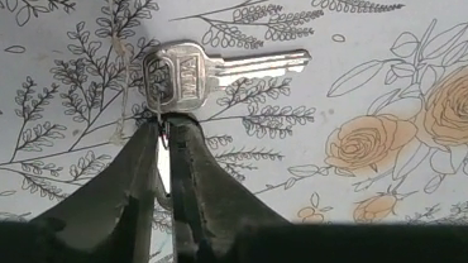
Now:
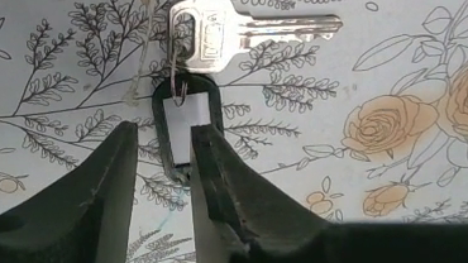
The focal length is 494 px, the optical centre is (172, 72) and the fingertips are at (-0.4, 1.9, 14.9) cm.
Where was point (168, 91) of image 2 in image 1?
[151, 130]
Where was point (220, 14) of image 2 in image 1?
[192, 59]
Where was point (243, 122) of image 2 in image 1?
[227, 150]
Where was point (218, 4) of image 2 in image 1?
[188, 50]
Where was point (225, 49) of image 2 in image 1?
[201, 89]
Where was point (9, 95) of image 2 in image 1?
[4, 145]
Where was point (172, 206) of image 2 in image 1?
[169, 230]
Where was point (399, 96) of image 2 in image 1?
[375, 116]
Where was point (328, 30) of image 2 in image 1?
[298, 64]
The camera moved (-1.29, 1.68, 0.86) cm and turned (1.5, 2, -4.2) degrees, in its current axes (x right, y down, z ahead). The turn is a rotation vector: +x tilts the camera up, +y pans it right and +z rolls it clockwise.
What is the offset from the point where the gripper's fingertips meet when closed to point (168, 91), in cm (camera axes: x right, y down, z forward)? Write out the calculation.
Match in image 1: (151, 130)
Lens distortion: small
Without the rotation = (151, 130) rotated by (-1.5, -2, 4.2) degrees = (129, 141)
Disparity in y = 141 - 91 = 50 px
Pixels from centre = 141 - 72 = 69 px
Depth = (focal length * move down - pixels from centre * move ahead) / disparity = (494 * 1.68 - 69 * 0.86) / 50 = (829.92 - 59.34) / 50 = 770.58 / 50 = 15.4 cm
Right of the camera = (x - centre x) * depth / focal length = (168 - 172) * 15.4 / 494 = -0.1 cm
Down from the camera = (y - centre y) * depth / focal length = (91 - 72) * 15.4 / 494 = 0.6 cm
Offset = (right, down, depth) - fingertips = (-0.1, 0.6, 15.4) - (-0.4, 1.9, 14.9) = (0.3, -1.3, 0.5) cm
Between the fingers? maybe
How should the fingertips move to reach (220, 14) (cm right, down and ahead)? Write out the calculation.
Match in image 1: (192, 59)
Lens distortion: small
Without the rotation = (192, 59) rotated by (-1.5, -2, 4.2) degrees = (175, 73)
Disparity in y = 73 - 14 = 59 px
Pixels from centre = 73 - 72 = 1 px
Depth = (focal length * move down - pixels from centre * move ahead) / disparity = (494 * 1.68 - 1 * 0.86) / 59 = (829.92 - 0.86) / 59 = 829.06 / 59 = 14.1 cm
Right of the camera = (x - centre x) * depth / focal length = (220 - 172) * 14.1 / 494 = 1.4 cm
Down from the camera = (y - centre y) * depth / focal length = (14 - 72) * 14.1 / 494 = -1.7 cm
Offset = (right, down, depth) - fingertips = (1.4, -1.7, 14.1) - (-0.4, 1.9, 14.9) = (1.8, -3.6, -0.8) cm
Between the fingers? no
